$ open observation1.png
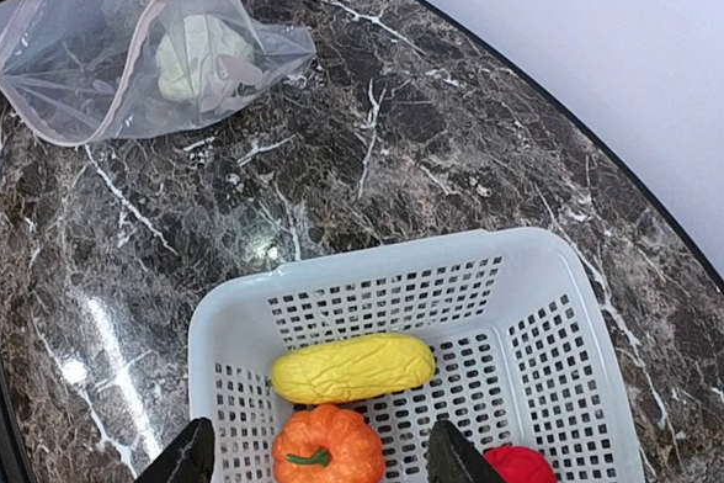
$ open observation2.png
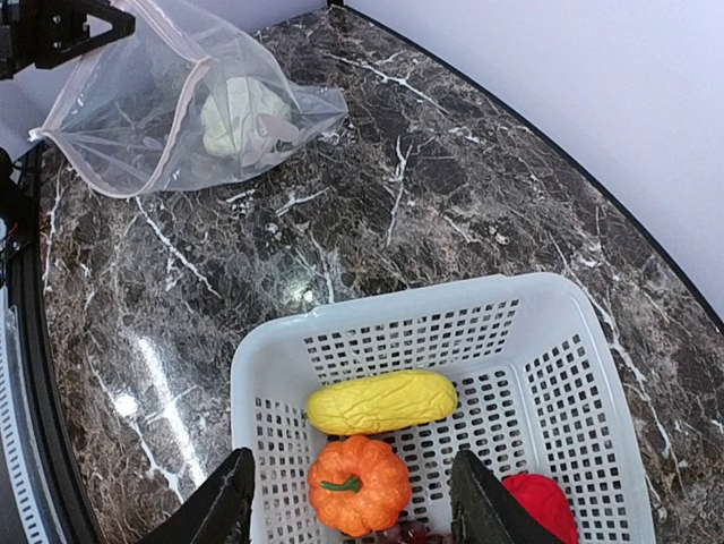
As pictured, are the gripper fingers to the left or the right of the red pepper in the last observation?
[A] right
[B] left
[B] left
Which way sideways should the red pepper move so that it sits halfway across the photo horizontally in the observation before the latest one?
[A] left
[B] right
[A] left
